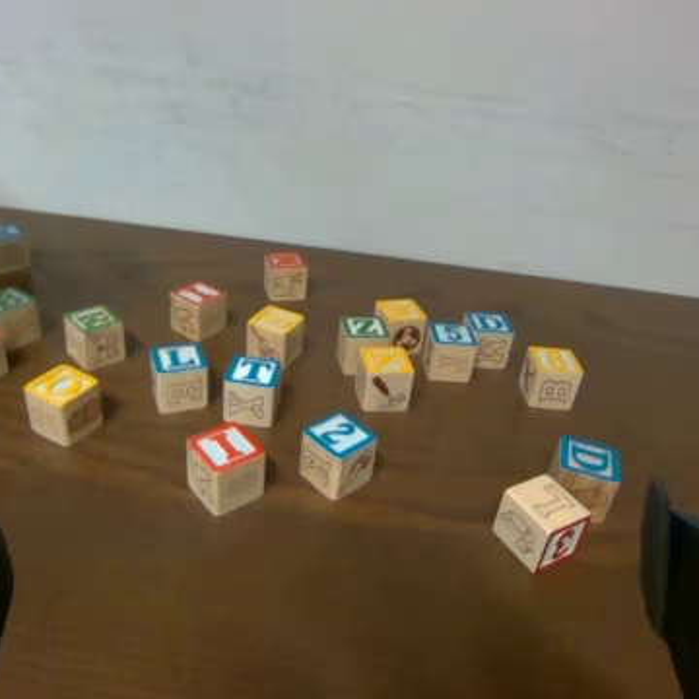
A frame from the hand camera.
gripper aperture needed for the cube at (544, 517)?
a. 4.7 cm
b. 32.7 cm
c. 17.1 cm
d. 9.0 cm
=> a
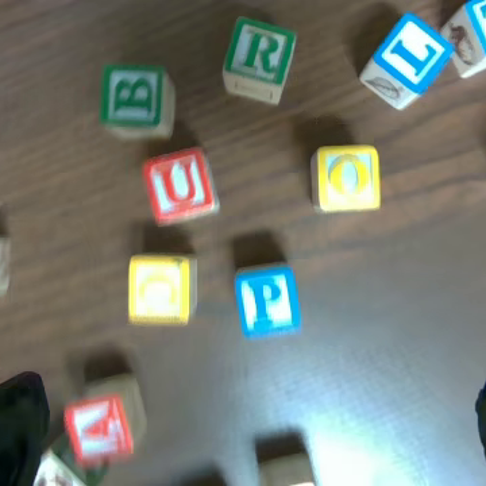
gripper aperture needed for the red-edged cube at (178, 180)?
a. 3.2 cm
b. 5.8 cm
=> a
